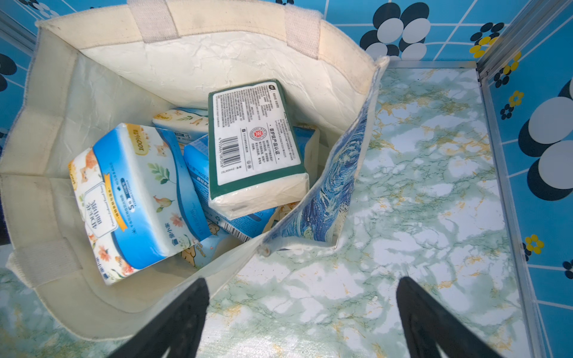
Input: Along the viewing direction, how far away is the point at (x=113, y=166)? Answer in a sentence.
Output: It's roughly 19.0 cm from the lens.
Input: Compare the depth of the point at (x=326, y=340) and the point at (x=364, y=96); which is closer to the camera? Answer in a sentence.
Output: It looks like the point at (x=364, y=96) is nearer.
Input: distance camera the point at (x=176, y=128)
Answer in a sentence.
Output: Its depth is about 30.2 cm.
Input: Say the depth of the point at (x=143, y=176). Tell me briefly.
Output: 19.2 cm, roughly.
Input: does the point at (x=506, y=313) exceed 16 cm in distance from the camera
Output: yes
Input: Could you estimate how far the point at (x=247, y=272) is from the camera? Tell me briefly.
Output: Estimated at 38.7 cm.
